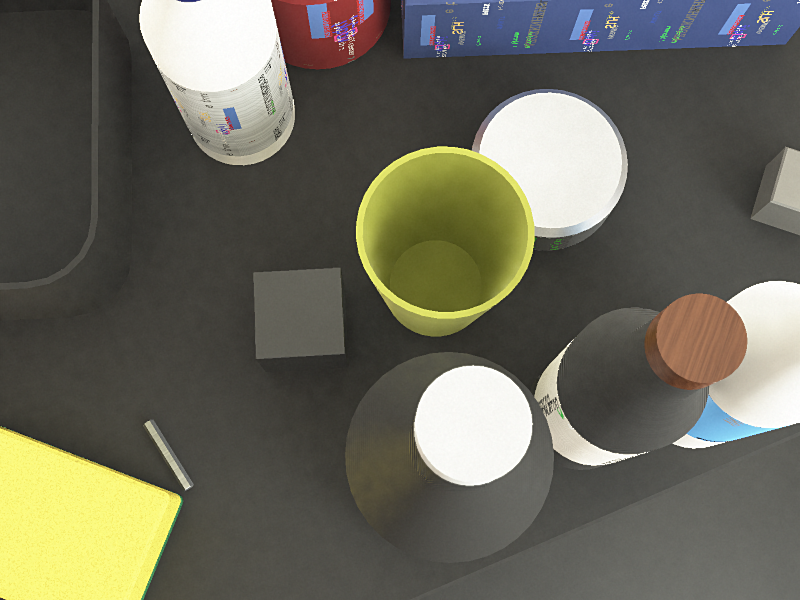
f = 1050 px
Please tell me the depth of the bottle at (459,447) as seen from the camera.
26.9 cm.
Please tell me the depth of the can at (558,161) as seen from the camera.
56.7 cm.
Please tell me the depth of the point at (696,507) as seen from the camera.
142.1 cm.
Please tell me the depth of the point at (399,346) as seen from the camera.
58.0 cm.
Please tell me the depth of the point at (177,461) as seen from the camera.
56.2 cm.
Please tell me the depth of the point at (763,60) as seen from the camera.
61.8 cm.
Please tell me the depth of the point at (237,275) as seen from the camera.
58.8 cm.
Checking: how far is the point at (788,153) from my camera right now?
57.1 cm.
